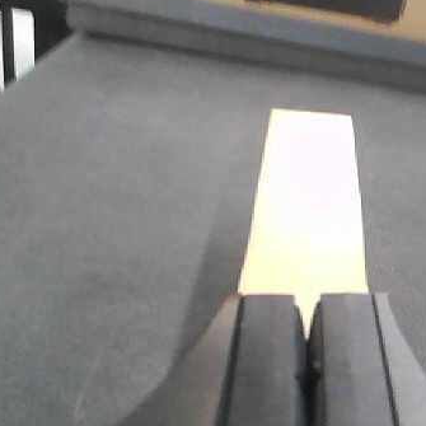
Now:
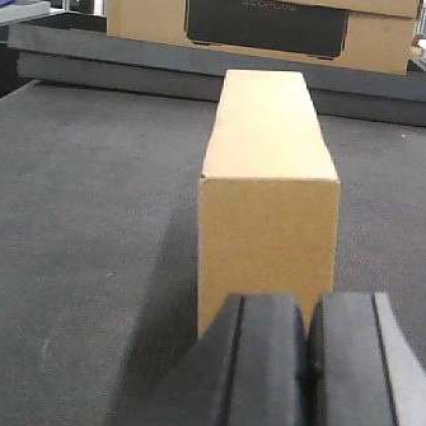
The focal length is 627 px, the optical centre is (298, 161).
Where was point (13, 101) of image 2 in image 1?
[61, 60]
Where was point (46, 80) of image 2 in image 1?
[96, 32]
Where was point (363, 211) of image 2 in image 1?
[407, 225]
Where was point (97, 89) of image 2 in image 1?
[145, 45]
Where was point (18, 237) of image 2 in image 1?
[58, 253]
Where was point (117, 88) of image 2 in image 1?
[165, 45]
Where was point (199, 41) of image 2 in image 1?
out of view
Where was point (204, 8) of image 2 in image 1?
out of view
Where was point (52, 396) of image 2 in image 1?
out of view
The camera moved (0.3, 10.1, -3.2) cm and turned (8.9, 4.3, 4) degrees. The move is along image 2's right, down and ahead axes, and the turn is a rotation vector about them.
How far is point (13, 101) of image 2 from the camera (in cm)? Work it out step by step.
Same point in image 1: (61, 60)
Lens distortion: small
Without the rotation = (61, 60) rotated by (-8.9, -4.3, -4) degrees = (5, 175)
Parallax in y = 175 - 101 = 74 px
Pixels from centre = 175 - 161 = 14 px
Depth = (focal length × move down - pixels from centre × move ahead) / parallax = (627 × 10.1 - 14 × (-3.2)) / 74 = (6332.7 - (-44.8)) / 74 = 6377.5 / 74 = 86.2 cm
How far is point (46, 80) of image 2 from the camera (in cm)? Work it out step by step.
Same point in image 1: (96, 32)
Lens distortion: small
Without the rotation = (96, 32) rotated by (-8.9, -4.3, -4) degrees = (42, 145)
Parallax in y = 145 - 80 = 65 px
Pixels from centre = 145 - 161 = -16 px
Depth = (focal length × move down - pixels from centre × move ahead) / parallax = (627 × 10.1 - (-16) × (-3.2)) / 65 = (6332.7 - 51.2) / 65 = 6281.5 / 65 = 96.6 cm
